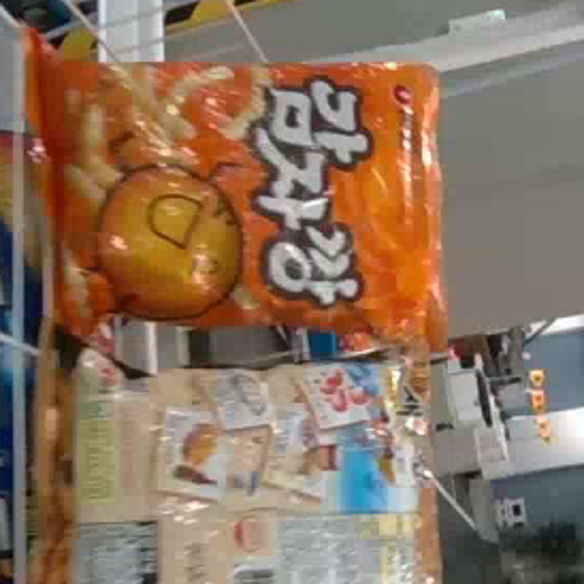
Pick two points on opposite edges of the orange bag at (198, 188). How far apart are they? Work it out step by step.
Physical span ≈ 21.2 cm
Edge pixels: (44, 183), (440, 198)
Apparent span = sqrt((440 - 44)^2 + (198 - 183)^2) = 396 px
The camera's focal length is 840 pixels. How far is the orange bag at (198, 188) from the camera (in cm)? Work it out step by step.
Distance from the camera = focal length * physical span / apparent span = 840 * 21.2 / 396 = 45.0 cm
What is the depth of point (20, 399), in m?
0.42
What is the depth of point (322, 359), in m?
0.44
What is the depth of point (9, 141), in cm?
43.7
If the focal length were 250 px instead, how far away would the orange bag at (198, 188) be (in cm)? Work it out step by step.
Distance from the camera = focal length * physical span / apparent span = 250 * 21.2 / 396 = 13.4 cm
